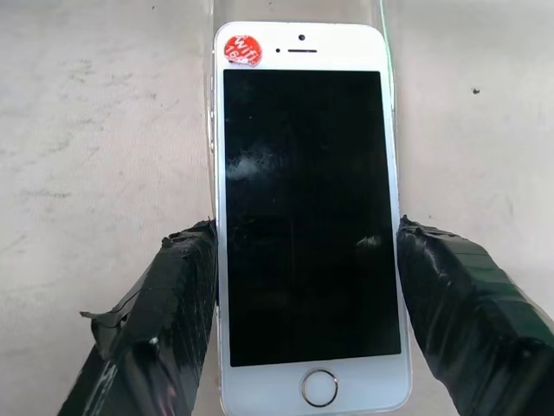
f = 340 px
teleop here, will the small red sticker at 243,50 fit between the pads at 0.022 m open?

yep

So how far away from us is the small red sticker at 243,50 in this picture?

roughly 10.8 cm

